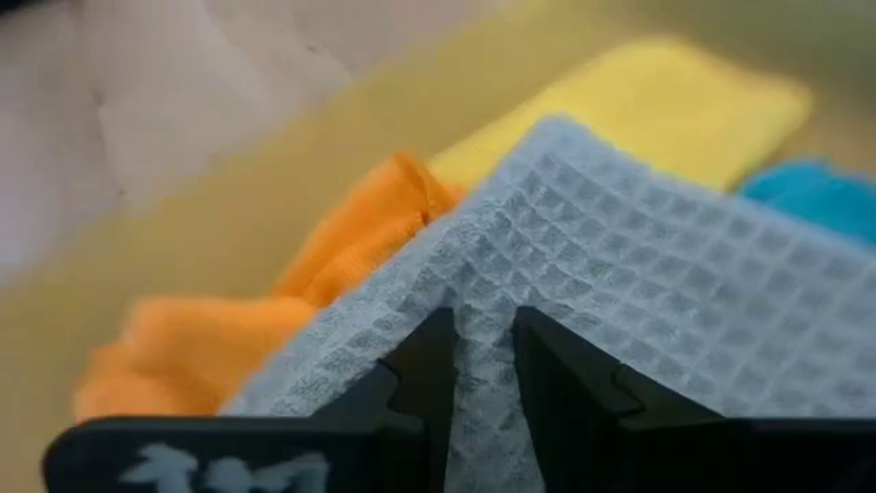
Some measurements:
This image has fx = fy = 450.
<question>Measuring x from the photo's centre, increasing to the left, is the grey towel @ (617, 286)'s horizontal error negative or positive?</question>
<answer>negative</answer>
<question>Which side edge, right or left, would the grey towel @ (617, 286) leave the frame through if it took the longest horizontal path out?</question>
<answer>left</answer>
